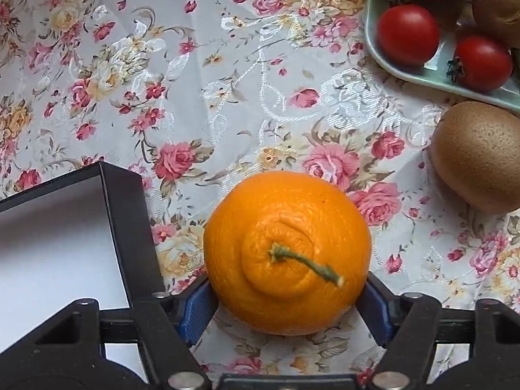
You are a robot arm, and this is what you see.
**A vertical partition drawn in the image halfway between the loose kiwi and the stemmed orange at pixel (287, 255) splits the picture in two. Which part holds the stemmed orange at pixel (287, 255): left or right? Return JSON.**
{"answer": "left"}

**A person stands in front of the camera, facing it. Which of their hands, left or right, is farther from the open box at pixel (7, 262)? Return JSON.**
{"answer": "left"}

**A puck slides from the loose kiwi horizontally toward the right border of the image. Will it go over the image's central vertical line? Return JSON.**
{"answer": "no"}

